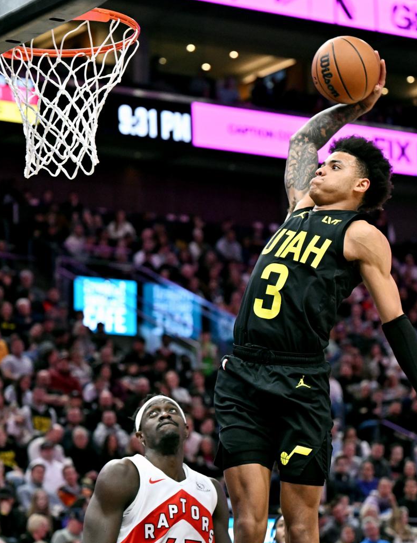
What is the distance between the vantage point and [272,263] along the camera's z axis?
4941 millimetres

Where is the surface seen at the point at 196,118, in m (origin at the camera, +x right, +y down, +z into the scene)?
(-0.23, -2.94, 22.14)

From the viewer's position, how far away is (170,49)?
26926 millimetres

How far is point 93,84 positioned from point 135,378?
8.60 m

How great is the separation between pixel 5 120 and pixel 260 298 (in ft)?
47.4

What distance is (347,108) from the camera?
18.5 ft

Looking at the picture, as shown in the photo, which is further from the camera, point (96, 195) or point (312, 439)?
point (96, 195)

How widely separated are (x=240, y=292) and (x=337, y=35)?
7.73m

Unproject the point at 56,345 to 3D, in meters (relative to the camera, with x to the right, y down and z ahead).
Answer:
(-2.05, 0.99, 15.46)

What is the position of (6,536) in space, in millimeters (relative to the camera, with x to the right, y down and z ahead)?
(-1894, 2480, 10758)

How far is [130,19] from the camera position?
6833 millimetres

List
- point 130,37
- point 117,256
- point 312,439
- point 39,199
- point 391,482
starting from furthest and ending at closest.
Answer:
point 39,199
point 117,256
point 391,482
point 130,37
point 312,439

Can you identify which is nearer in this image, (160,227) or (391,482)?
(391,482)

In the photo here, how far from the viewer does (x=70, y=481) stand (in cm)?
1194

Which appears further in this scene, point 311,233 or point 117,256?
point 117,256

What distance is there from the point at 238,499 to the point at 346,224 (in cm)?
125

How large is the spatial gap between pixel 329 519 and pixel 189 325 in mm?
6193

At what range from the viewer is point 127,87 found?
2159 cm

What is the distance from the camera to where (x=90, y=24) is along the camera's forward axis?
891cm

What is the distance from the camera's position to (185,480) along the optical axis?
5701 mm

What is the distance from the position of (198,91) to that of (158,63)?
3909mm

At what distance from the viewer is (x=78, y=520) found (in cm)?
1087

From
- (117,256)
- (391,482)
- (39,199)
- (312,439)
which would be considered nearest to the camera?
(312,439)
